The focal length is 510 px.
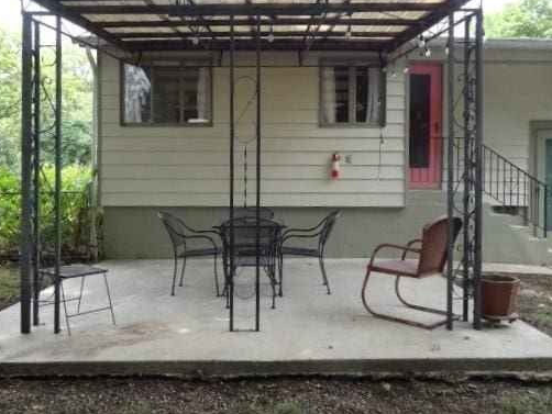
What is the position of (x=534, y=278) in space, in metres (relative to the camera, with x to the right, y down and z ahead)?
(3.06, 0.84, 6.11)

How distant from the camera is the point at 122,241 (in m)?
6.74

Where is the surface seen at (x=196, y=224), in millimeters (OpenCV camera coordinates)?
(-1064, 234, 6757)

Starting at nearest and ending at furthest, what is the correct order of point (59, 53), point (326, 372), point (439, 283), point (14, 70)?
point (326, 372) < point (59, 53) < point (439, 283) < point (14, 70)

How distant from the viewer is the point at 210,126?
22.0 ft

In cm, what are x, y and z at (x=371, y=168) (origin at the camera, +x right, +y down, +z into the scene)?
(126, -51, 678)

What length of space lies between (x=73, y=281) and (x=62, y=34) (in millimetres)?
2533

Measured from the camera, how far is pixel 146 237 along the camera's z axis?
676cm

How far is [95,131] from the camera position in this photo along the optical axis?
6.70m

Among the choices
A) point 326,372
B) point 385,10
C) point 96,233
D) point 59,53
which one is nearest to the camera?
point 326,372

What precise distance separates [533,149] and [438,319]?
15.7 ft

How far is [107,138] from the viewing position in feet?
21.7

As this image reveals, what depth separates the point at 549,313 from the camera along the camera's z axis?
452 centimetres

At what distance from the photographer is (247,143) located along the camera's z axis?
6666mm

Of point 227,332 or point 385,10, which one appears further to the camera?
point 385,10

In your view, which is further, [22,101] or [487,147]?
[487,147]

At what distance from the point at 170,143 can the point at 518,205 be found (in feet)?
16.6

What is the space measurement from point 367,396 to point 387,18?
3.75 meters

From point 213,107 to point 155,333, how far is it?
3.86 meters

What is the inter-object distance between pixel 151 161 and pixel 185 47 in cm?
154

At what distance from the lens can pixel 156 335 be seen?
3.46 metres

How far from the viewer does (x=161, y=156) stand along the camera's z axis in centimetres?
667

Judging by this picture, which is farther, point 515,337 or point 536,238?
point 536,238
